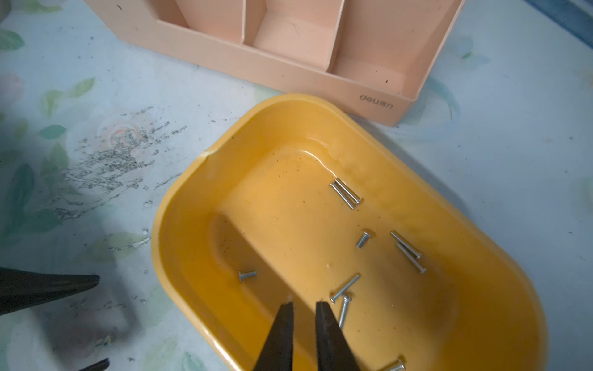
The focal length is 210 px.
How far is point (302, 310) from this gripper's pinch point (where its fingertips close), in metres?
0.105

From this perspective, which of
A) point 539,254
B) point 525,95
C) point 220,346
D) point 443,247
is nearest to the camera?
point 220,346

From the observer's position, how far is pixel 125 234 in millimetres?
199

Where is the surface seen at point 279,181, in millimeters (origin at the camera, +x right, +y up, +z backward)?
(-20, 10, -212)

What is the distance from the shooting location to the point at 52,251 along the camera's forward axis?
0.194 m

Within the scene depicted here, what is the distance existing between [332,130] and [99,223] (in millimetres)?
235

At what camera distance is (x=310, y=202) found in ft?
0.685

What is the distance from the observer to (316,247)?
7.87 inches

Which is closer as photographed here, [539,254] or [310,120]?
[310,120]

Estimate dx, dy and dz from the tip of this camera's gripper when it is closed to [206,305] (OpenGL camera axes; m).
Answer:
(-0.064, -0.022, -0.048)

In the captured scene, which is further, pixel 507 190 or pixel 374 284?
pixel 507 190

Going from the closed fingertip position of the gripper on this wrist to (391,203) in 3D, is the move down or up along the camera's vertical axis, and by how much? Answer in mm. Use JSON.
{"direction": "up", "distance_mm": 41}

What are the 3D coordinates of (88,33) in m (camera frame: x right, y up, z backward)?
(-0.246, 0.173, -0.243)

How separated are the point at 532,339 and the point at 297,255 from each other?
16.7 centimetres

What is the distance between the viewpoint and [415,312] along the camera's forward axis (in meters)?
0.190

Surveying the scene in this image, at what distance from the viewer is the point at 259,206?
20.6 centimetres

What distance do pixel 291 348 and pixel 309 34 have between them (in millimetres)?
245

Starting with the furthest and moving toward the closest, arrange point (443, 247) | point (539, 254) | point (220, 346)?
point (539, 254) > point (443, 247) > point (220, 346)

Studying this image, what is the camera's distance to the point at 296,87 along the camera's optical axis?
21.8cm

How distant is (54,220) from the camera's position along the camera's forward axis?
0.200 m

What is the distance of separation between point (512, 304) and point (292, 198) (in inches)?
7.07

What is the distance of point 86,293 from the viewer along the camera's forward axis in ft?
0.615

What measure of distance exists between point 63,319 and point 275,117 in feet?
0.814

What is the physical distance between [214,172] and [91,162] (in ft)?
0.507

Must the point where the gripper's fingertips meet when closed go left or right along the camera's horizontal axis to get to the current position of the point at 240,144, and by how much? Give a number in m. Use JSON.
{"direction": "left", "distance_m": 0.047}

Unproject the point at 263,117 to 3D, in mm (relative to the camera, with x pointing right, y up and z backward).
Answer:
(-28, 55, -165)

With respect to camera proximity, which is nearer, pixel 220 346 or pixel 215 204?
pixel 220 346
